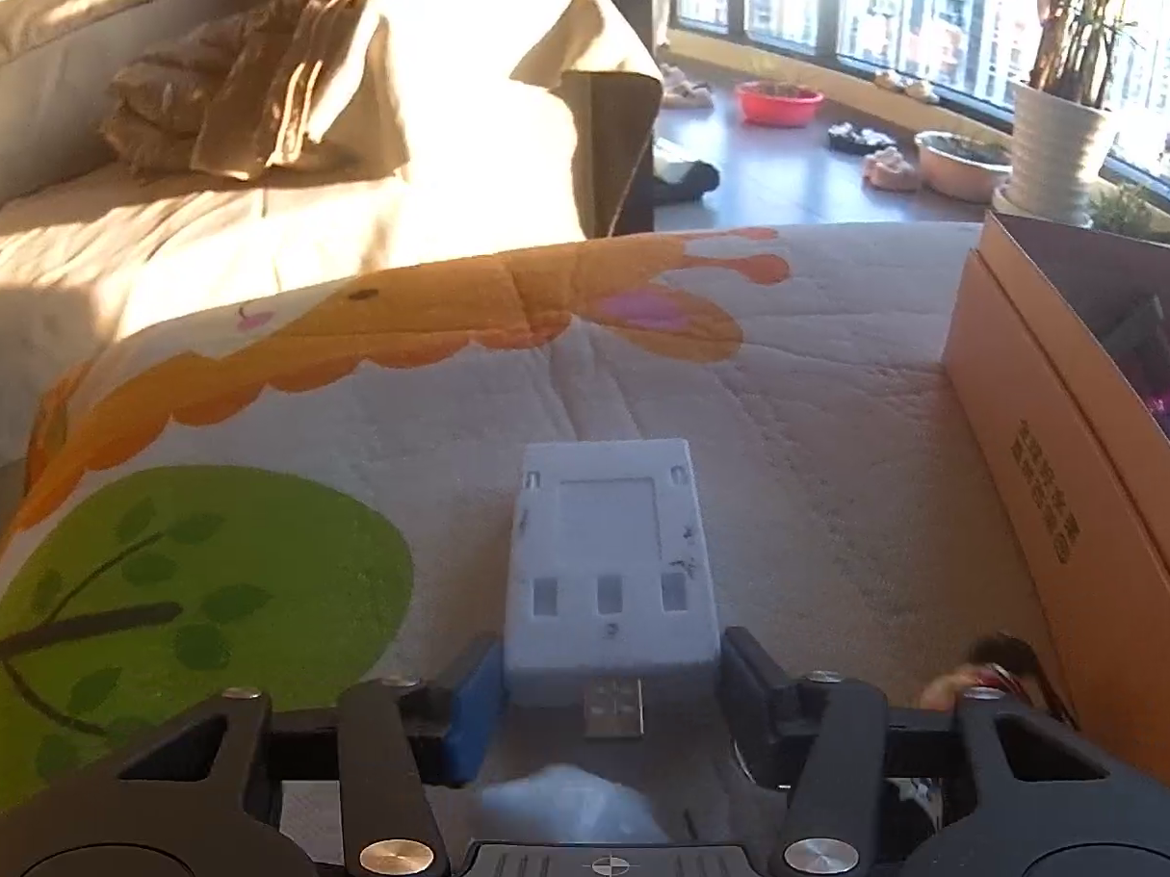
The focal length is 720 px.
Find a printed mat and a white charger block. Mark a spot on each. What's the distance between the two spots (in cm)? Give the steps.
Printed mat: at (799, 455), depth ≈ 22.6 cm
White charger block: at (611, 566), depth ≈ 15.2 cm
Offset across the image ≈ 6.6 cm
Depth offset = 22.6 - 15.2 = 7.4 cm
Straight-line distance = √(offset across the image² + depth offset²) = √(6.6² + 7.4²) = 9.9 cm
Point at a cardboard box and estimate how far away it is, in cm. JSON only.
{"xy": [1079, 532], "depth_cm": 15.7}
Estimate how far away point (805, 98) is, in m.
2.443
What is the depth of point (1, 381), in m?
0.610
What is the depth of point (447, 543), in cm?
20.3
